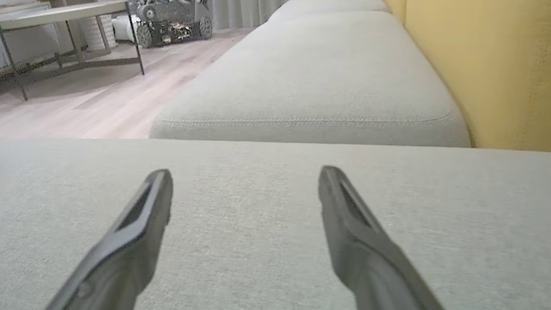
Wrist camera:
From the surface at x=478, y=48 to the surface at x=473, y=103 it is 88 mm.
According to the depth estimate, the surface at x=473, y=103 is 627 mm from the camera.
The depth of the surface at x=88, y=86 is 2166 mm.
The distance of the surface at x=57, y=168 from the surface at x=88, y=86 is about 2009 mm.
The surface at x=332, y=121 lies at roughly 596 mm from the camera.
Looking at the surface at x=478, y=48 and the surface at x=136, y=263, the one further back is the surface at x=478, y=48.
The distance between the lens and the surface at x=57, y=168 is 419 mm.
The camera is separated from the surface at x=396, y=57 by 812 mm.
